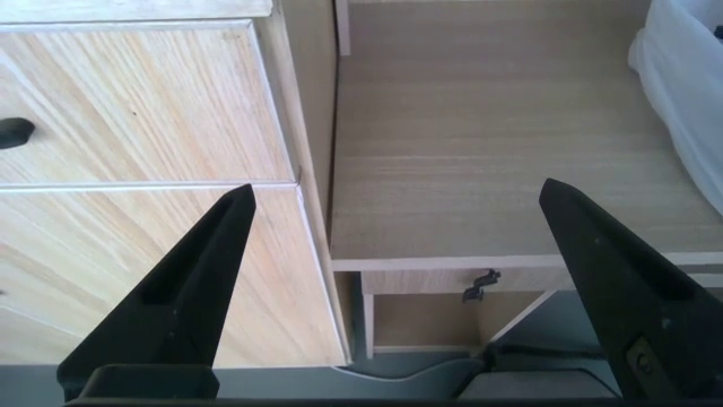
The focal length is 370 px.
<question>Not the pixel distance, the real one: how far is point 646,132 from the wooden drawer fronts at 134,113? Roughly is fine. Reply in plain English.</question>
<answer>55 centimeters or so.</answer>
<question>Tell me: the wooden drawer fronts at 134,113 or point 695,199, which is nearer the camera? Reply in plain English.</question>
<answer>Pretty sure it's the wooden drawer fronts at 134,113.</answer>
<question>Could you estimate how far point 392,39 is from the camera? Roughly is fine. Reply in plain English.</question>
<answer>I'd say 56 centimeters.</answer>
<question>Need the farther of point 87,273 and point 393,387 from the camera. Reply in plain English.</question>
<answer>Farther: point 393,387</answer>
